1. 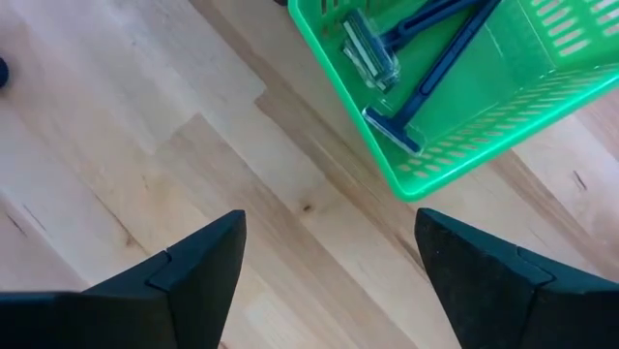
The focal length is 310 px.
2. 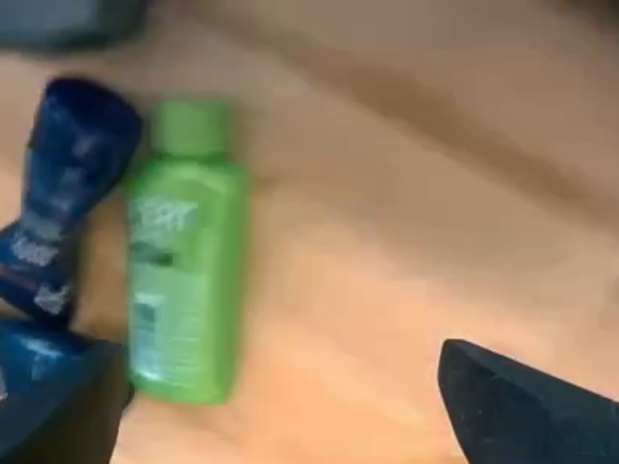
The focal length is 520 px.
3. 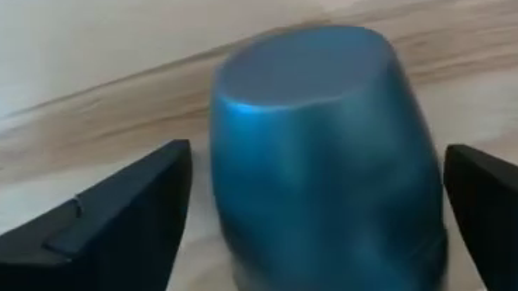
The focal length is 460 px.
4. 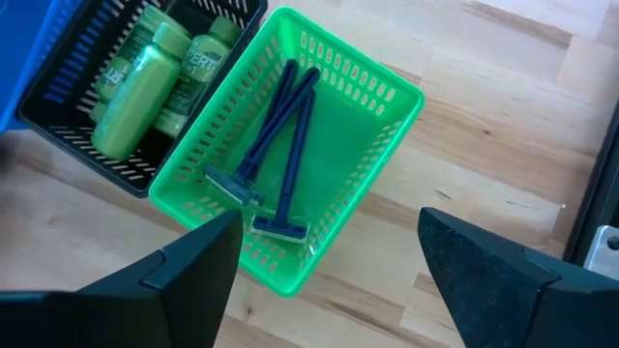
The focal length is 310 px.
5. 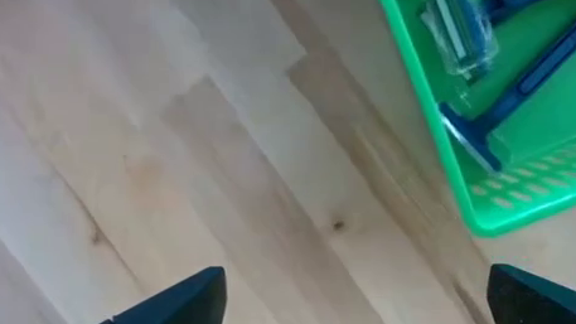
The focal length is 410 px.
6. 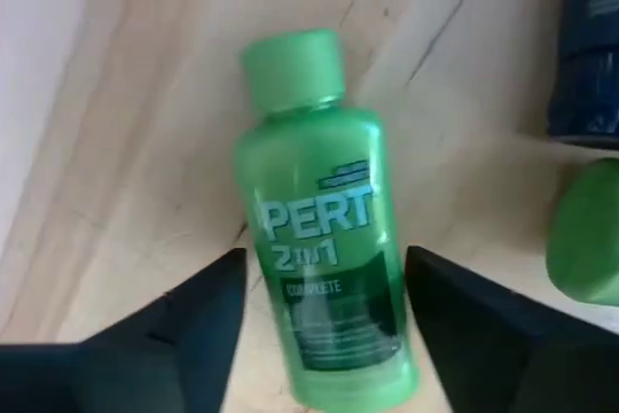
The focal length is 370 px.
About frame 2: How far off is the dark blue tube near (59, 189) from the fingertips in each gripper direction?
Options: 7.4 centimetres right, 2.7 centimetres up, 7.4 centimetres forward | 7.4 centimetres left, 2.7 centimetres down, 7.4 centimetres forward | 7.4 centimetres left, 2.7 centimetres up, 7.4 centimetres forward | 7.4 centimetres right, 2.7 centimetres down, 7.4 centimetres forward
7.4 centimetres left, 2.7 centimetres up, 7.4 centimetres forward
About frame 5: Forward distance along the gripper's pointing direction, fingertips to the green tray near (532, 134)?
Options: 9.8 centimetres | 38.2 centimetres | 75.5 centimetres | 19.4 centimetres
9.8 centimetres
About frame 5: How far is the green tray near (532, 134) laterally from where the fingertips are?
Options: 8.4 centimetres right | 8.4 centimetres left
8.4 centimetres right
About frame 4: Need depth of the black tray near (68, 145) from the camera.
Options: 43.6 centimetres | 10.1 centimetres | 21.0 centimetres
21.0 centimetres
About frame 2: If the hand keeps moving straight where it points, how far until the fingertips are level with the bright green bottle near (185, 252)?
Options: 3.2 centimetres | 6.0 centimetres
6.0 centimetres
